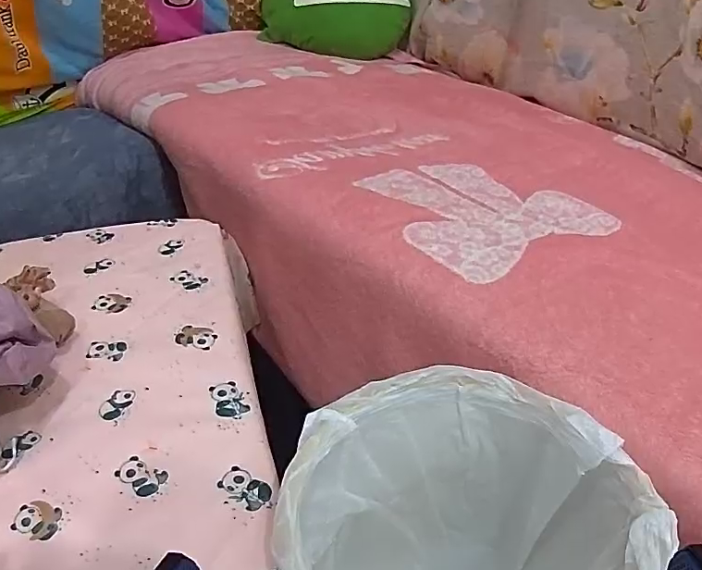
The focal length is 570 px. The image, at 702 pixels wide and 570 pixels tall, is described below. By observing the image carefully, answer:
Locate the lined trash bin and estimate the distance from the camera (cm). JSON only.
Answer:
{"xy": [472, 567], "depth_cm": 46.5}

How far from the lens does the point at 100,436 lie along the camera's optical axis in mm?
359

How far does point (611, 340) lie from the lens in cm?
42.9

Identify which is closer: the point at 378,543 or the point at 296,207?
the point at 378,543

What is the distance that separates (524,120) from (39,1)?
0.926 meters

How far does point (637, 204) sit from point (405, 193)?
0.310m

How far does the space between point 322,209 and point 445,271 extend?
152 millimetres

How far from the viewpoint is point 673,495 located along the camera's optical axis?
1.046 ft

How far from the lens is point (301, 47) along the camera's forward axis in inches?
48.85

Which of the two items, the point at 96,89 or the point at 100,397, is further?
the point at 96,89

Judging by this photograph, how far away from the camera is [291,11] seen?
1.214 m

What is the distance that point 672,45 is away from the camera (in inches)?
31.44

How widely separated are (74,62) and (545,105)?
0.952m

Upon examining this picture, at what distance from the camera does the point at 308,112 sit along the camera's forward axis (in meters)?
0.837

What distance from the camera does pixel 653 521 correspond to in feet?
0.984

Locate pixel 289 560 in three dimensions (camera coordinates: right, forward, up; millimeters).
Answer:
(-35, 270, -139)

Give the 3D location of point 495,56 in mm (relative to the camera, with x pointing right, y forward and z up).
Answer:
(283, 1126, 494)

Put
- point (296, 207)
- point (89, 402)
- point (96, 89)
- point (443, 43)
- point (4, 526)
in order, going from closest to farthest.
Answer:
point (4, 526) → point (89, 402) → point (296, 207) → point (96, 89) → point (443, 43)
